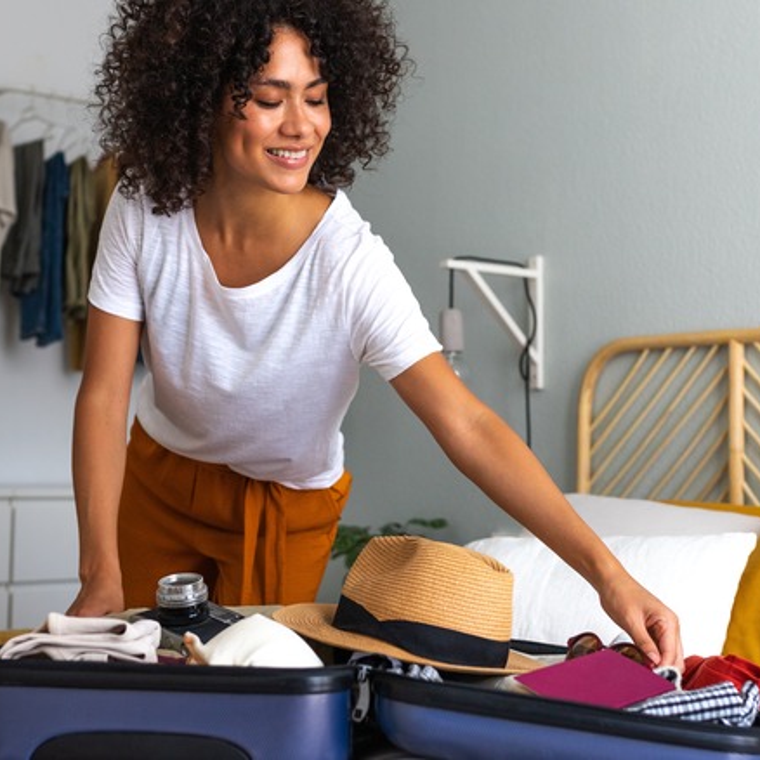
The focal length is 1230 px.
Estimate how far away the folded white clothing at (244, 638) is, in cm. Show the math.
Edge pixels: (183, 643), (311, 647)
Physical span ≈ 10.3 cm
Apparent span = √((311 - 183)² + (647 - 643)²) = 128 px
Depth = focal length · physical span / apparent span = 1230 · 10.3 / 128 = 99.0 cm
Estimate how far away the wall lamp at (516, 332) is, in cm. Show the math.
Edge pixels: (534, 255), (534, 391)
Physical span ≈ 34.9 cm
Apparent span = 391 - 255 = 136 px
Depth = focal length · physical span / apparent span = 1230 · 34.9 / 136 = 315.6 cm
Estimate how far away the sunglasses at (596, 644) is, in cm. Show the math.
Edge pixels: (564, 654), (650, 661)
Physical span ≈ 8.7 cm
Apparent span = √((650 - 564)² + (661 - 654)²) = 86 px
Depth = focal length · physical span / apparent span = 1230 · 8.7 / 86 = 124.4 cm
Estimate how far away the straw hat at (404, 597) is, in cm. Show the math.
Edge pixels: (275, 610), (539, 665)
Physical span ≈ 26.4 cm
Apparent span = √((539 - 275)² + (665 - 610)²) = 270 px
Depth = focal length · physical span / apparent span = 1230 · 26.4 / 270 = 120.3 cm
